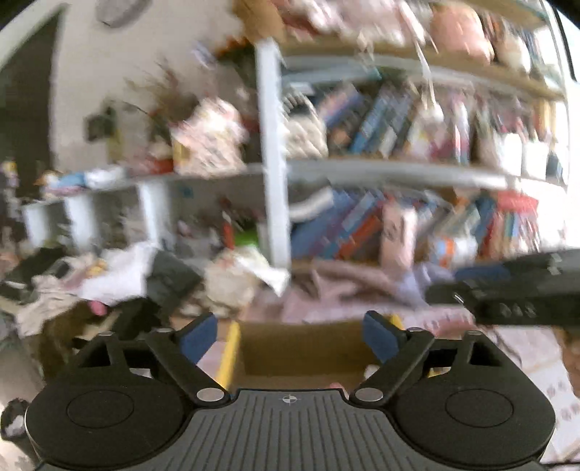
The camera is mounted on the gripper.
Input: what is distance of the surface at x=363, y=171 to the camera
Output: 80.6cm
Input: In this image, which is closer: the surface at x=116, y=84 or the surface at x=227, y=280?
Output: the surface at x=227, y=280
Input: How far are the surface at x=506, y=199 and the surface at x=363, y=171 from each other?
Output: 49.0cm
